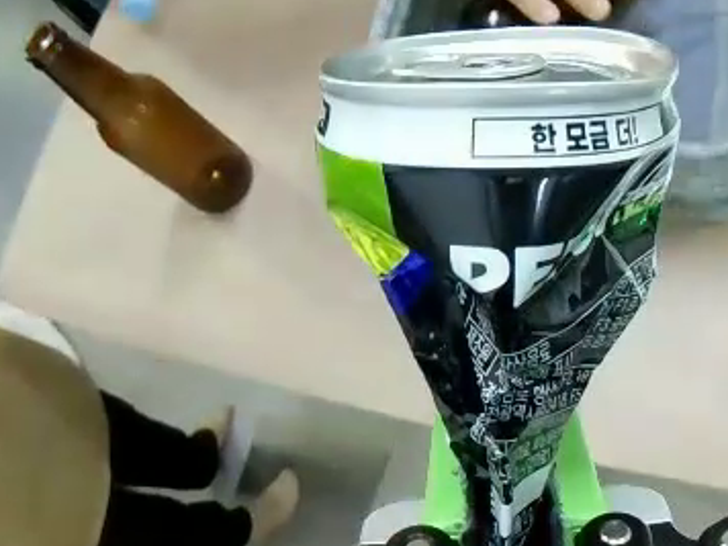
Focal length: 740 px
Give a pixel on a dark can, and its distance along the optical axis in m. (499,270), 0.092m
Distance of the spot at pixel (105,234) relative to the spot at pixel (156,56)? ~0.164m.
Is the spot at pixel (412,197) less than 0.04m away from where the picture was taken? Nope.
